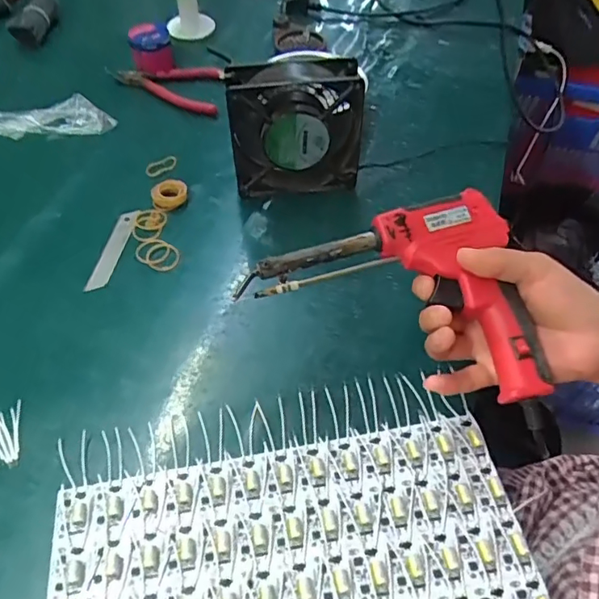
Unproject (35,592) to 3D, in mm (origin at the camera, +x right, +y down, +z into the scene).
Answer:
(-158, 176, 317)

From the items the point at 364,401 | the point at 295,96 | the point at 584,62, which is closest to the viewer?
the point at 364,401

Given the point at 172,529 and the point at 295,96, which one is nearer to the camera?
the point at 172,529

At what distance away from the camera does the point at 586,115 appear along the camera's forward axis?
1.200 m

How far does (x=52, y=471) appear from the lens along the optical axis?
0.363m

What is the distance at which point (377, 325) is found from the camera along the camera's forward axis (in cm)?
44.0

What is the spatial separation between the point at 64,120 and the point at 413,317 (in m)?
0.447

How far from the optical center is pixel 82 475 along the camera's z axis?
0.361 meters

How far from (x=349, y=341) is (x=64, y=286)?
256 millimetres

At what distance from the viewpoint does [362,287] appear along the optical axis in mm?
458

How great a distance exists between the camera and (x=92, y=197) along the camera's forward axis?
51.9 centimetres

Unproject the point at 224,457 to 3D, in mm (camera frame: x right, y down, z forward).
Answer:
(-52, 110, 367)

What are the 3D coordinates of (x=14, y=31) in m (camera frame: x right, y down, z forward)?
(-0.374, -0.352, 0.692)

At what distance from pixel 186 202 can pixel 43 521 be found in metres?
0.311

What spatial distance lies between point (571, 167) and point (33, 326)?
49.29 inches

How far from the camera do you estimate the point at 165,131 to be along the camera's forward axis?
0.581 meters

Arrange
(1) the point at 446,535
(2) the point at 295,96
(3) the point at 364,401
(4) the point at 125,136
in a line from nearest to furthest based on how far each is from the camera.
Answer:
(1) the point at 446,535 < (3) the point at 364,401 < (2) the point at 295,96 < (4) the point at 125,136

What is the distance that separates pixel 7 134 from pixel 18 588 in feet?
1.554

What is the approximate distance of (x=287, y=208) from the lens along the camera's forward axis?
0.544 meters

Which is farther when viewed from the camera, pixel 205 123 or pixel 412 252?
pixel 205 123

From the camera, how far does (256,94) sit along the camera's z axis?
0.440 metres

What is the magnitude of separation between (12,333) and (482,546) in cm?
38.3

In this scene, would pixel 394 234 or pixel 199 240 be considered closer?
pixel 394 234
